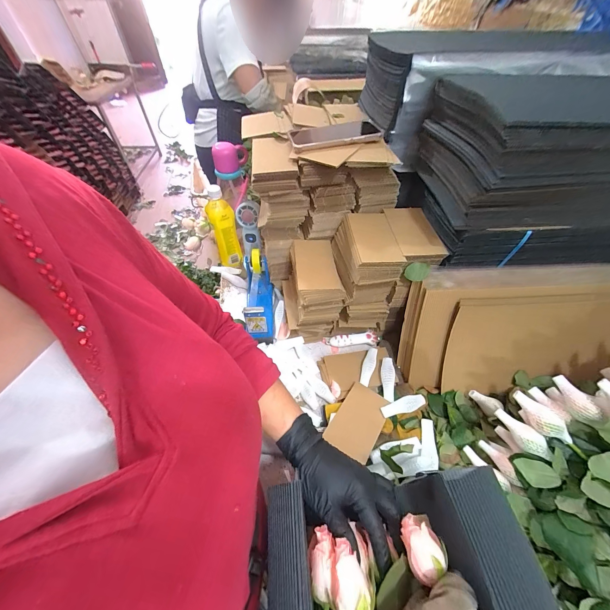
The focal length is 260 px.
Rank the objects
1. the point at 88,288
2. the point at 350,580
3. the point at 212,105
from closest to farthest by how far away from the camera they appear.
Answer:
the point at 88,288 → the point at 350,580 → the point at 212,105

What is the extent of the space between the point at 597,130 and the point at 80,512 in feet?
1.879

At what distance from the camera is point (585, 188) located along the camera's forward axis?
0.361 meters

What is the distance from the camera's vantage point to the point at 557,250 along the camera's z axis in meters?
0.455

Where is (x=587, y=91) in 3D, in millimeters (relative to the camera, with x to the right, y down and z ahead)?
(558, -421, 509)

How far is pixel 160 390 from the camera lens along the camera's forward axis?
16.4 cm

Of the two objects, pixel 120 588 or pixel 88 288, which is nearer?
pixel 120 588

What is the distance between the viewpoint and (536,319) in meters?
0.478

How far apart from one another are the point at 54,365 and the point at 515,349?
0.653 meters

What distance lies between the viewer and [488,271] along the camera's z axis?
0.457 meters

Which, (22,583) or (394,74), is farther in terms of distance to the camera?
(394,74)

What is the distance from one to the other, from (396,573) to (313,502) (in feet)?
0.305

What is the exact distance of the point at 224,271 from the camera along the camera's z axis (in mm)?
710

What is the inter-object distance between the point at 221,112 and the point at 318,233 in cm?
107.2

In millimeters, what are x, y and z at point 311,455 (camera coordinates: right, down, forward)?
(7, 172, 295)

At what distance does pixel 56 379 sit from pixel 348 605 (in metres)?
0.284

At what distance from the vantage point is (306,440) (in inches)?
12.08

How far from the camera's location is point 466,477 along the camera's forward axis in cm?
26.7

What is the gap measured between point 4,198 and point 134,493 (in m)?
0.180

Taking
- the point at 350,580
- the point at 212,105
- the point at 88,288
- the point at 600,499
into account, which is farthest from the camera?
the point at 212,105

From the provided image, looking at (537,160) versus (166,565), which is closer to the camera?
(166,565)

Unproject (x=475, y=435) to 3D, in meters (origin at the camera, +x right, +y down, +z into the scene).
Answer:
(0.306, 0.234, 0.463)

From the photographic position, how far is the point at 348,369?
1.765 ft
